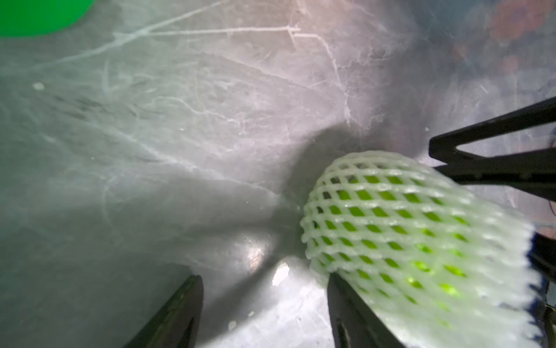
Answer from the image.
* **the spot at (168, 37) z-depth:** 8.9 centimetres
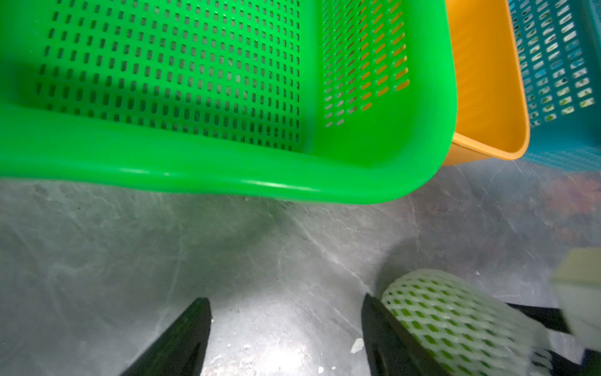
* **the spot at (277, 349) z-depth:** 14.5 centimetres
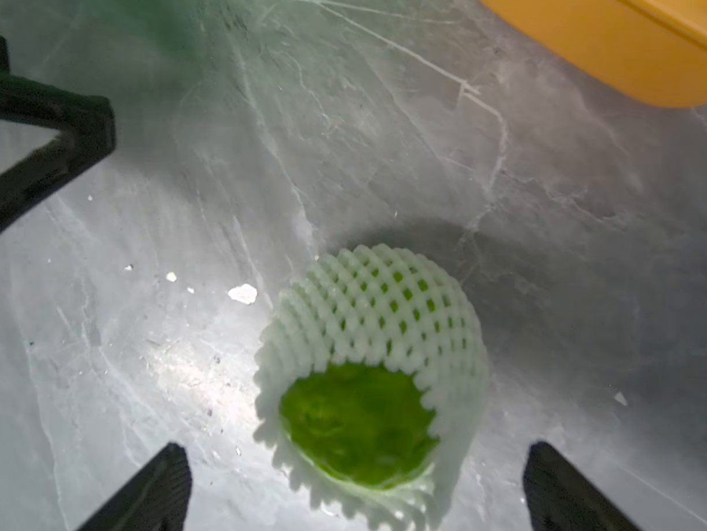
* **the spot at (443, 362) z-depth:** 13.1 centimetres
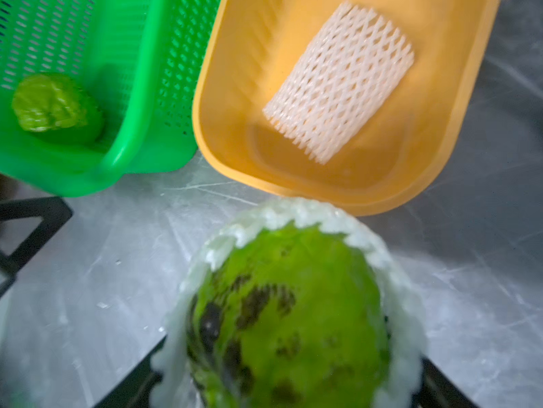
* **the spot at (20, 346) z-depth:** 32.3 centimetres
